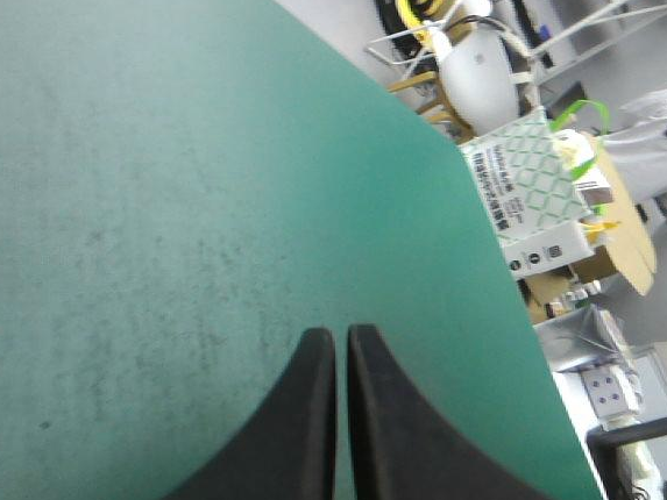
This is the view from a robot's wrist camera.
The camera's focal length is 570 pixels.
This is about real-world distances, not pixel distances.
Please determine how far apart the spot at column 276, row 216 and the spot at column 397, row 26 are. 347 cm
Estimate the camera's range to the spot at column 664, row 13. 345 cm
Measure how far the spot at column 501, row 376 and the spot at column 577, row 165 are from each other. 68 cm
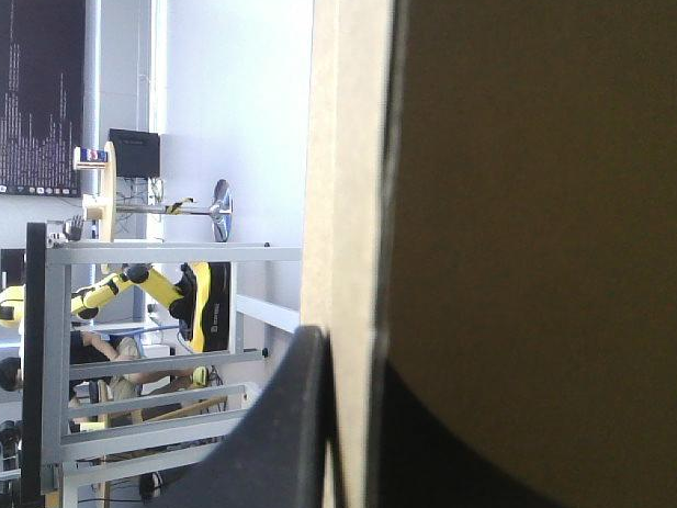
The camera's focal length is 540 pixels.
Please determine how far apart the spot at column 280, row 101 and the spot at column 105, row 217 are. 124 cm
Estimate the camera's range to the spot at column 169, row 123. 374 cm
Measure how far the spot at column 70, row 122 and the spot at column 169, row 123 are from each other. 77 cm
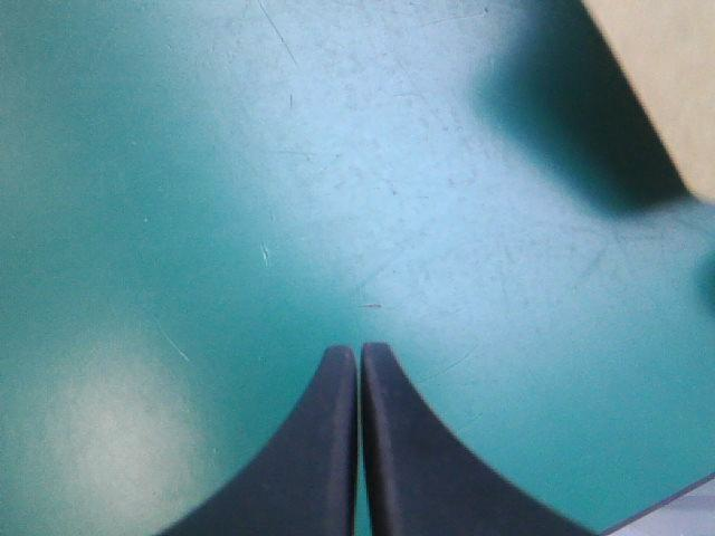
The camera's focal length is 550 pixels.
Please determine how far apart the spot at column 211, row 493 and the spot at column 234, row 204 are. 12 cm
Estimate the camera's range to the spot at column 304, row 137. 25 cm
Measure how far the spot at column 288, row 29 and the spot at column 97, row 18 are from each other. 8 cm
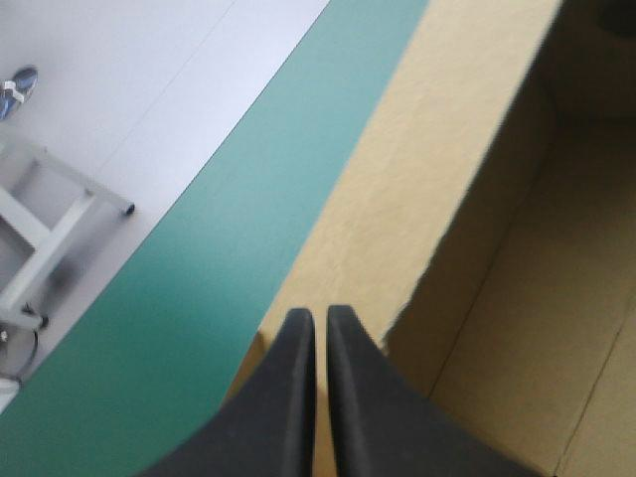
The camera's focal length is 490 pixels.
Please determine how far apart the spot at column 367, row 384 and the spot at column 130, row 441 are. 52 cm
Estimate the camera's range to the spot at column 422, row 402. 8 cm
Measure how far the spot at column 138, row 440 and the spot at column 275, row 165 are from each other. 33 cm
